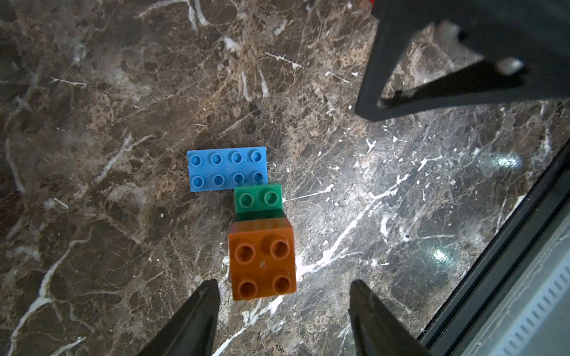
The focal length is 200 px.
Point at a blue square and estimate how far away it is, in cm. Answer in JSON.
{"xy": [224, 168], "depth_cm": 16.5}
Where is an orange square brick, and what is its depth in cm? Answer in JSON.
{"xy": [262, 240], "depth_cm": 9.5}
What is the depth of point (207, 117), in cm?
17.8
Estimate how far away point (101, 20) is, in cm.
16.1
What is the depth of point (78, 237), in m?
0.173
